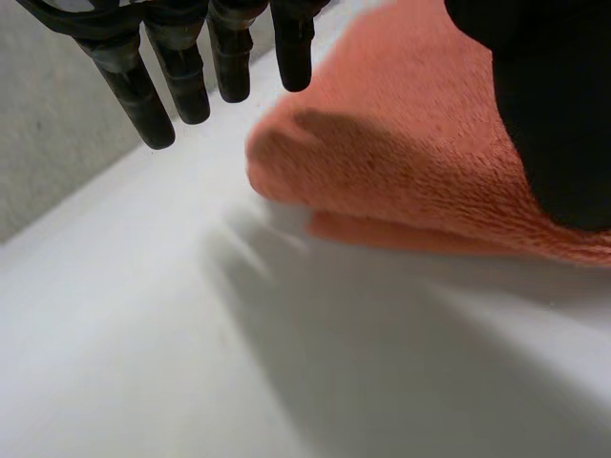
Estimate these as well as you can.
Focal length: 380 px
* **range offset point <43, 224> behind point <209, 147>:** 13 cm
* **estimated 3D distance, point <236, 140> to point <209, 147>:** 4 cm
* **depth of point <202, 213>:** 29 cm
